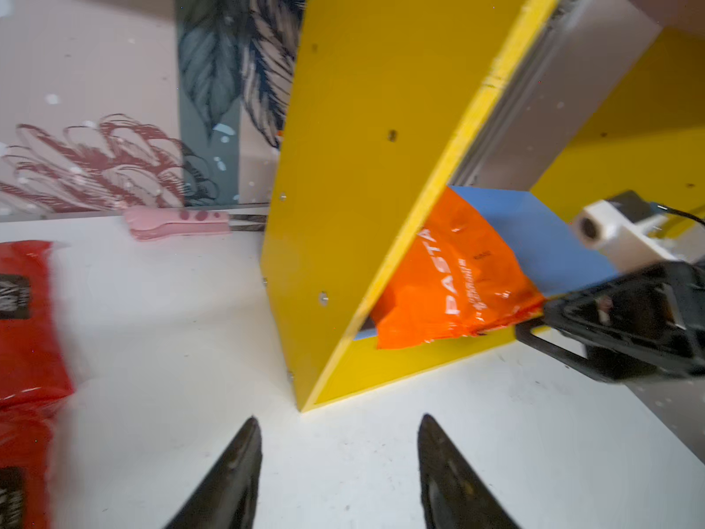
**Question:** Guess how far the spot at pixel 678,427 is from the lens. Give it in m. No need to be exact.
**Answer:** 0.55 metres

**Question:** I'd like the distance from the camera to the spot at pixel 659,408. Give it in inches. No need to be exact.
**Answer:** 22 inches

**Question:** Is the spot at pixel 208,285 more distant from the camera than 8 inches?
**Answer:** yes

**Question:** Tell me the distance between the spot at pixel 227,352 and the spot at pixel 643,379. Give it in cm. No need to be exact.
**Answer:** 37 centimetres

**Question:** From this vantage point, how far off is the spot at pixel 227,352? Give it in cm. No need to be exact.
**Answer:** 32 centimetres

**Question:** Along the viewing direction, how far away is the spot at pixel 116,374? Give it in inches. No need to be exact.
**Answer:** 11 inches

